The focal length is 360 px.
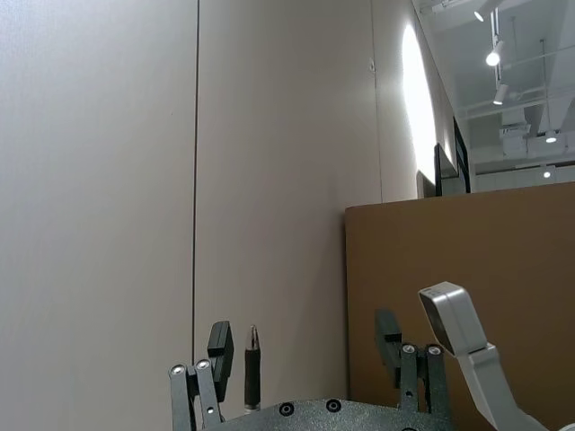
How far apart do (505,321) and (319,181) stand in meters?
0.538

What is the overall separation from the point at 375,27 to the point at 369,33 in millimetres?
86

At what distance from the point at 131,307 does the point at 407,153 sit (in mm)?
1593

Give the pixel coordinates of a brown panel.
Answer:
(467, 287)

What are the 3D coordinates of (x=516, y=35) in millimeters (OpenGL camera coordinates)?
(1692, 1302, -2608)

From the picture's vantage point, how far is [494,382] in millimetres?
235

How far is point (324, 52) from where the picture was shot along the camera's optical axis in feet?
3.385

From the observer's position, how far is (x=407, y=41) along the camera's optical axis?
1.980 meters

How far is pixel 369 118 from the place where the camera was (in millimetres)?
1324

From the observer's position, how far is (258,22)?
75.1 centimetres

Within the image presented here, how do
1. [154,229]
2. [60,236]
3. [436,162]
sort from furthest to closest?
[436,162]
[154,229]
[60,236]

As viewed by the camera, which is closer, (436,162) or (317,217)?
(317,217)

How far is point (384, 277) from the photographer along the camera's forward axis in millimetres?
943

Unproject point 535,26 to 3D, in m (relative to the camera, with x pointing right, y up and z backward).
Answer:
(1.768, 1.321, -2.519)

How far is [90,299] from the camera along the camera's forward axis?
0.408 metres

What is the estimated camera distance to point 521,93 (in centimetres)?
329.6

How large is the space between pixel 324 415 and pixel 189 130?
0.503 m

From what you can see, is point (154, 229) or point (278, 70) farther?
point (278, 70)
